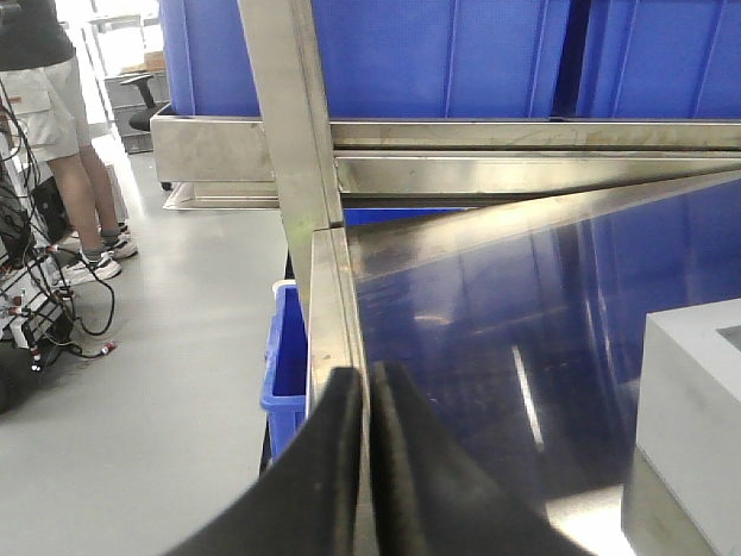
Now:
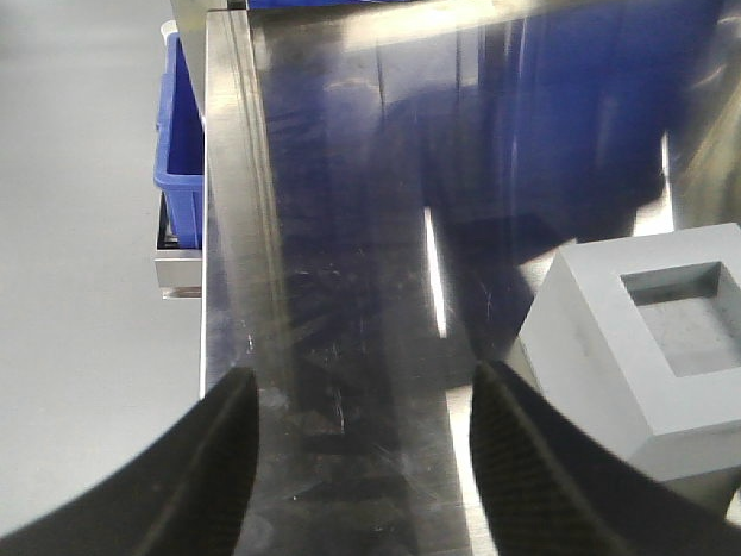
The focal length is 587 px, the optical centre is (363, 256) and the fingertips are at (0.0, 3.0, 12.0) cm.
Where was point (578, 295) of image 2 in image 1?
[678, 351]
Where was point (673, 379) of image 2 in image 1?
out of view
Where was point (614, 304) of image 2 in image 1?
[716, 350]
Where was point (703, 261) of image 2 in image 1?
out of view
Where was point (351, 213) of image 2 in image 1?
[440, 354]
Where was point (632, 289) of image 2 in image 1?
[735, 344]
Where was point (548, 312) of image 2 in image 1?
[655, 389]
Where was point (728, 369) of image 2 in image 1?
out of view
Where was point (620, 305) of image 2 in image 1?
[723, 351]
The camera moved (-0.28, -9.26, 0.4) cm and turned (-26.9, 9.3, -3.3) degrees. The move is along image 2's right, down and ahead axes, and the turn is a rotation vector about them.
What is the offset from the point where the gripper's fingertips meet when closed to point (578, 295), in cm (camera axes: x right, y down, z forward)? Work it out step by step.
Match in image 1: (678, 351)
Lens distortion: small
With the camera's turn undone = (678, 351) rotated by (26.9, -9.3, 3.3) degrees = (572, 86)
Shift in y = 86 - 295 = -209 px
Pixels from centre = 86 - 256 = -170 px
Depth = (focal length × move down - pixels from centre × move ahead) / shift = (587 × (-9.26) - (-170) × 0.4) / (-209) = (-5435.62 - (-68)) / (-209) = -5367.62 / (-209) = 25.7 cm
Right of the camera = (x - centre x) × depth / focal length = (578 - 363) × 25.7 / 587 = 9.4 cm
Down from the camera = (y - centre y) × depth / focal length = (295 - 256) × 25.7 / 587 = 1.7 cm
Offset = (right, down, depth) - fingertips = (9.4, 1.7, 25.7) - (0.0, 3.0, 12.0) = (9.4, -1.3, 13.7) cm
Between the fingers? no
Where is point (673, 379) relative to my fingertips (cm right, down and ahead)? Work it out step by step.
Match in image 1: out of view, so can't triangulate
Depth by eye ≈ 22.6 cm
Right of the camera = (x - centre x) × depth / focal length = (673 - 363) × 22.6 / 587 = 11.9 cm
Down from the camera = (y - centre y) × depth / focal length = (379 - 256) × 22.6 / 587 = 4.7 cm
Offset = (right, down, depth) - fingertips = (11.9, 4.7, 22.6) - (0.0, 3.0, 12.0) = (11.9, 1.7, 10.6) cm
Between the fingers? no
